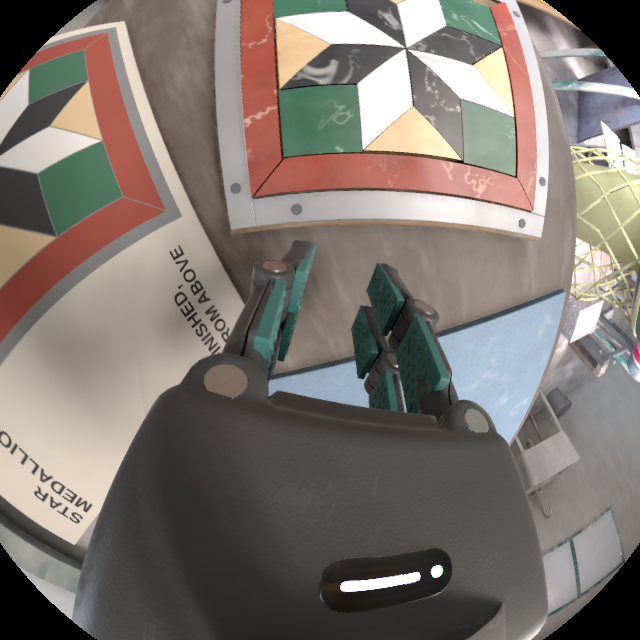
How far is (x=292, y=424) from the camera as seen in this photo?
0.03 m

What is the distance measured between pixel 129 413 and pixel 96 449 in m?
0.04

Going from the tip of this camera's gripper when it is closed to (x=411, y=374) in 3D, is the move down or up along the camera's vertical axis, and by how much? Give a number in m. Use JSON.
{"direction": "down", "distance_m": 0.027}

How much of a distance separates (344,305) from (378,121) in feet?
0.50

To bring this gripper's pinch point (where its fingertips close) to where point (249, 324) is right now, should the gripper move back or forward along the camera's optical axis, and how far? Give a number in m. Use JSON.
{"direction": "back", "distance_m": 0.073}

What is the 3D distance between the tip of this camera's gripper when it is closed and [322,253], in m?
0.07

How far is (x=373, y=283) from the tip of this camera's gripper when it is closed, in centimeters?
2.6

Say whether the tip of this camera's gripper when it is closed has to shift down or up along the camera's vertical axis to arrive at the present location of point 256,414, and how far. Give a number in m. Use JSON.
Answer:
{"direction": "down", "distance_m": 0.023}

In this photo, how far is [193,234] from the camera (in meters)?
0.17

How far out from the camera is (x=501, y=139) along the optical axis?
0.311 feet

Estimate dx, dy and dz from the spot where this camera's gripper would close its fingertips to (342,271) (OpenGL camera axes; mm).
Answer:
(10, 32, -64)

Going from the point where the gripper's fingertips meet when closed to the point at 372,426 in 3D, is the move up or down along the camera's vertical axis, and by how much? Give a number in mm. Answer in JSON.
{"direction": "down", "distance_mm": 28}

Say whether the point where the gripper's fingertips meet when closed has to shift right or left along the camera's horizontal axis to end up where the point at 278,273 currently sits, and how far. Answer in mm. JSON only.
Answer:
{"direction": "left", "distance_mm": 23}

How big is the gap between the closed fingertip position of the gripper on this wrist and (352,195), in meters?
0.07

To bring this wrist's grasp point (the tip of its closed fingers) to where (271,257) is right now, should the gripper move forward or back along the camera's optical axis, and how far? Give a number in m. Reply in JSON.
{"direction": "forward", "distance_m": 0.061}

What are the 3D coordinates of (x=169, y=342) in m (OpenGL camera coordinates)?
(-0.116, -0.017, -0.155)

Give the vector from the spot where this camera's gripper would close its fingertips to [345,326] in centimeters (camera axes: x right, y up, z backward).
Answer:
(1.6, -1.5, -9.4)

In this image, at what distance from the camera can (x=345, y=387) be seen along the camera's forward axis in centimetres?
25.6

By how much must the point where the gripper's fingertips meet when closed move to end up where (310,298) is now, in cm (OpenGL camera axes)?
(-1.7, 1.0, -8.0)

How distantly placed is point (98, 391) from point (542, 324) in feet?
1.43
